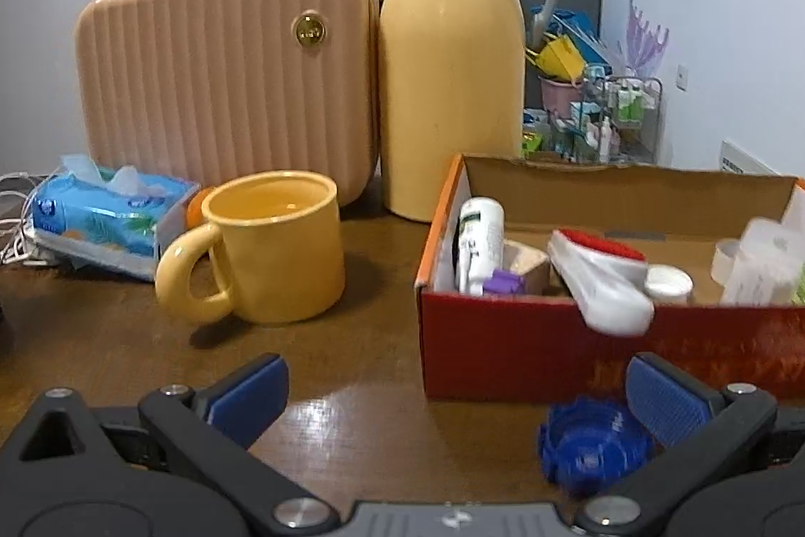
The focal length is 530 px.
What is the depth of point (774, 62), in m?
1.170
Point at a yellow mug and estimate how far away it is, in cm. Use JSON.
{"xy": [276, 246], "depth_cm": 31.7}
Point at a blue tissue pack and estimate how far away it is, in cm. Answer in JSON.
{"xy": [105, 215], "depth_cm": 35.3}
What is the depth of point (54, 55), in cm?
233.8
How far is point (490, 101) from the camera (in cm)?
46.7
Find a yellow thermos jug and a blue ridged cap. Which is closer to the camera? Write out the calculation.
Yellow thermos jug: pixel (453, 57), depth ≈ 44.0 cm
Blue ridged cap: pixel (593, 447), depth ≈ 23.7 cm
Depths: 23.7 < 44.0
Closer: blue ridged cap
